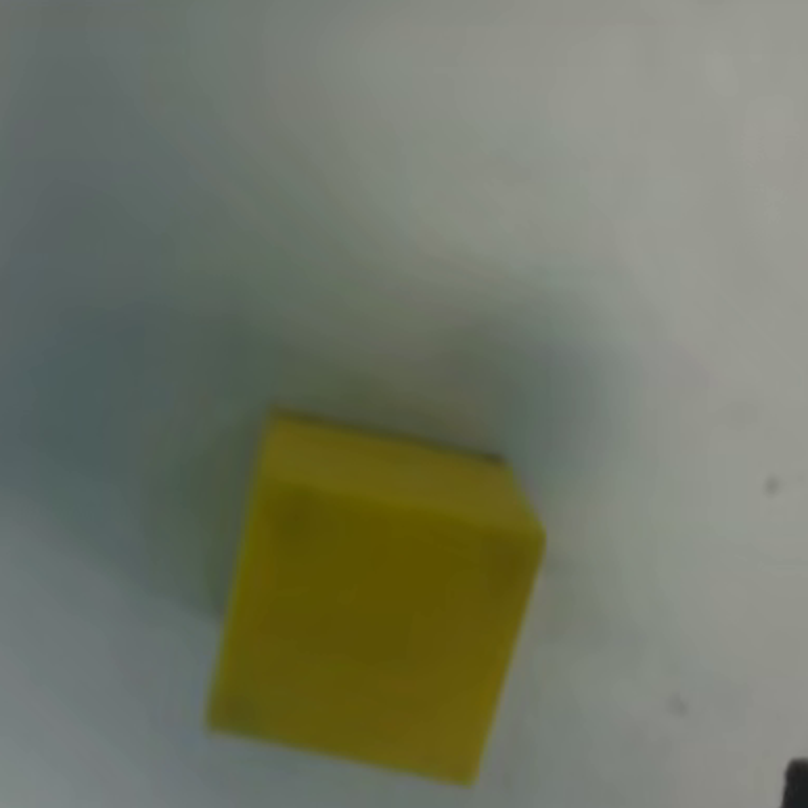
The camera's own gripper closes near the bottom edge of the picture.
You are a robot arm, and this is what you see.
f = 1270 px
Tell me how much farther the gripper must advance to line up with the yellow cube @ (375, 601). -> 30 millimeters
